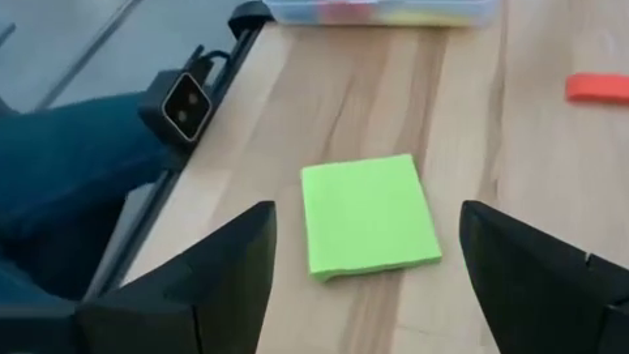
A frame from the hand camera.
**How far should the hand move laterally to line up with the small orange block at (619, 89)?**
Approximately 184 mm to the right.

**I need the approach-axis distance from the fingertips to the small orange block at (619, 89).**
Something like 179 mm.

